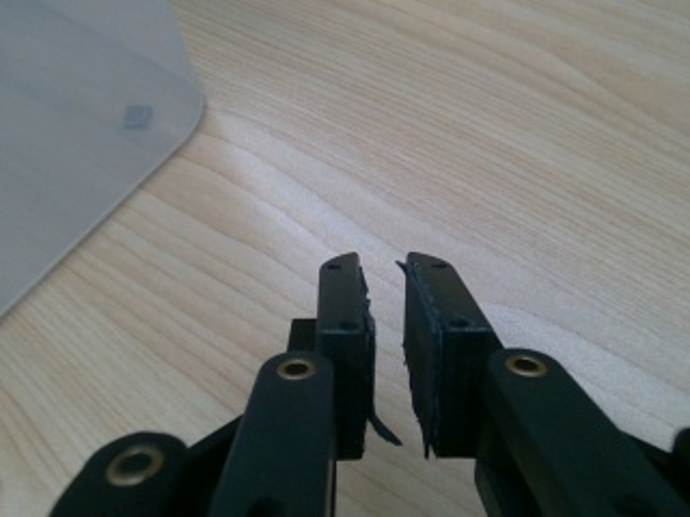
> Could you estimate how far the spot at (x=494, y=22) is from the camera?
about 20.0 centimeters
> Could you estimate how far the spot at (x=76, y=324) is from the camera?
about 14.7 centimeters
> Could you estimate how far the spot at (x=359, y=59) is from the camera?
about 19.4 centimeters
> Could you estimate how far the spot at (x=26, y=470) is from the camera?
about 12.8 centimeters
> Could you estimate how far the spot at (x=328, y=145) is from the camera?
about 17.4 centimeters
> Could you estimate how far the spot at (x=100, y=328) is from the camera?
about 14.6 centimeters
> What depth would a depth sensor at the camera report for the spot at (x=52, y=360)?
about 14.2 centimeters
